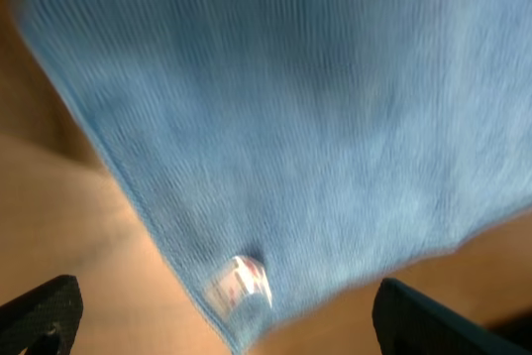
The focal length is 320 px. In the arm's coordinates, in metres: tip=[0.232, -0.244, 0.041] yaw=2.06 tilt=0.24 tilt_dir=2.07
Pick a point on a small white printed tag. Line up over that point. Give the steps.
Small white printed tag: pixel (240, 282)
Spot straight below the gripper: (195, 209)
Error right in the image ≈ 0.022 m
Error up in the image ≈ -0.047 m
Image right, in the arm's axes = (cos(yaw), sin(yaw)) = (cos(2.06), sin(2.06)) = (-0.470, 0.883)
Image up, in the arm's axes = (-sin(yaw), cos(yaw)) = (-0.883, -0.470)
Move = error right · image right + error up · image up = 0.022 · (-0.470, 0.883) + (-0.047) · (-0.883, -0.470) = (0.031, 0.042) m
New position = tip + move = (0.232, -0.244) + (0.031, 0.042) = (0.263, -0.202) m
Distance to move = √(0.031² + 0.042²) = 0.052 m
Lined up to begin with (within 0.02 m)? 0.052 ≥ 0.02, so no
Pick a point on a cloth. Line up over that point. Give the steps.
Cloth: pixel (311, 128)
Spot straight below the gripper: (195, 209)
Error right in the image ≈ 0.047 m
Error up in the image ≈ 0.034 m
Image right, in the arm's axes = (cos(yaw), sin(yaw)) = (cos(2.06), sin(2.06)) = (-0.470, 0.883)
Image up, in the arm's axes = (-sin(yaw), cos(yaw)) = (-0.883, -0.470)
Move = error right · image right + error up · image up = 0.047 · (-0.470, 0.883) + 0.034 · (-0.883, -0.470) = (-0.052, 0.026) m
New position = tip + move = (0.232, -0.244) + (-0.052, 0.026) = (0.180, -0.218) m
Distance to move = √((-0.052)² + 0.026²) = 0.058 m
Lined up to begin with (within 0.02 m)? 0.058 ≥ 0.02, so no
